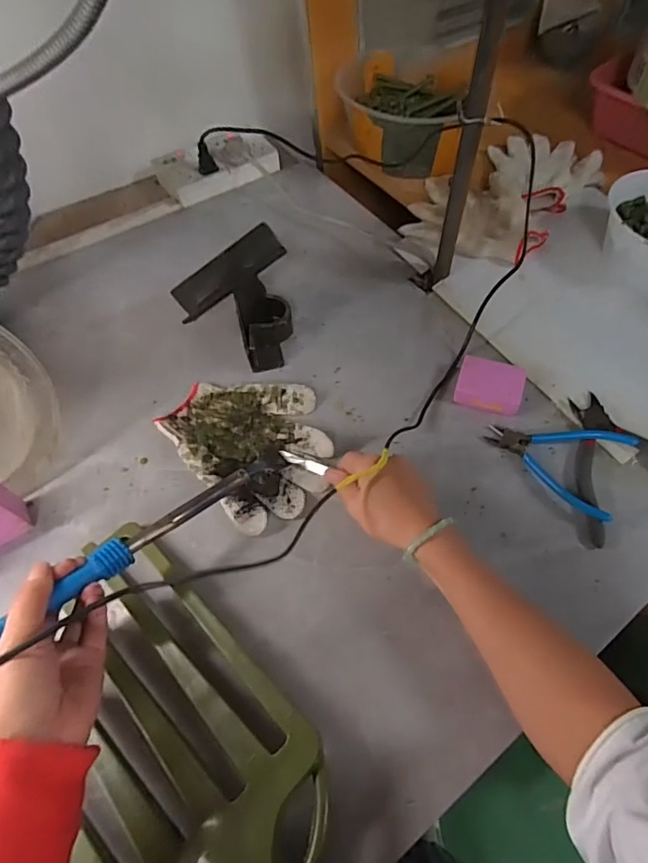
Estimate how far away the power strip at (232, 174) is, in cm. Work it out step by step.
Edge pixels: (162, 187), (272, 143)
True size ≈ 18.3 cm
Size in pixels = √((272 − 162)² + (187 − 143)²) = 118 px
Focal length ≈ 480 px
Depth = focal length × true size / size in pixels = 480 × 18.3 / 118 = 74.4 cm
